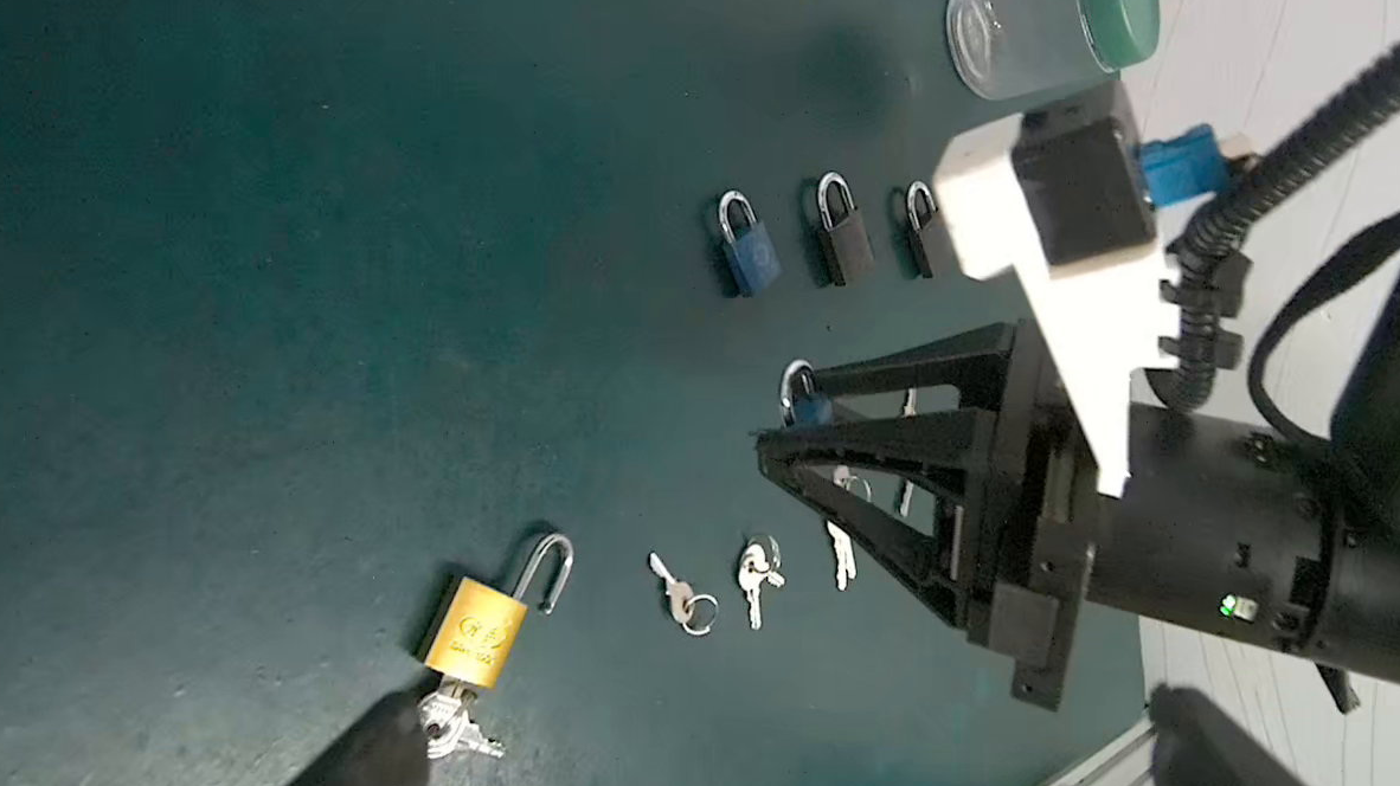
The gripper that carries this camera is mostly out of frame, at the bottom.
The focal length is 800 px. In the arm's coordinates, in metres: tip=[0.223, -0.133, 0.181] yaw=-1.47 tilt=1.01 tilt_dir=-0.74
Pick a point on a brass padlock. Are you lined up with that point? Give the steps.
Brass padlock: pixel (480, 625)
Where the gripper would land if it went straight down: (249, 564)
Error right in the image ~ 0.059 m
Error up in the image ~ -0.023 m
Image right, in the arm's axes = (cos(yaw), sin(yaw)) = (cos(-1.47), sin(-1.47)) = (0.101, -0.995)
Image up, in the arm's axes = (-sin(yaw), cos(yaw)) = (0.995, 0.101)
Move = error right * image right + error up * image up = 0.059 * (0.101, -0.995) + (-0.023) * (0.995, 0.101) = (-0.017, -0.061) m
Target = tip + move = (0.223, -0.133) + (-0.017, -0.061) = (0.206, -0.194) m
Length of the move = sqrt((-0.017)**2 + (-0.061)**2) = 0.063 m
Lined up (within 0.02 m)? 0.063 >= 0.02, so no
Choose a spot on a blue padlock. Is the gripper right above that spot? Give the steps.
Blue padlock: pixel (756, 265)
Where the gripper would land if it went straight down: (249, 564)
Error right in the image ~ 0.180 m
Error up in the image ~ 0.094 m
Image right, in the arm's axes = (cos(yaw), sin(yaw)) = (cos(-1.47), sin(-1.47)) = (0.101, -0.995)
Image up, in the arm's axes = (-sin(yaw), cos(yaw)) = (0.995, 0.101)
Move = error right * image right + error up * image up = 0.180 * (0.101, -0.995) + 0.094 * (0.995, 0.101) = (0.112, -0.170) m
Target = tip + move = (0.223, -0.133) + (0.112, -0.170) = (0.335, -0.303) m
Length of the move = sqrt(0.112**2 + (-0.170)**2) = 0.204 m
Lined up (within 0.02 m)? 0.204 >= 0.02, so no
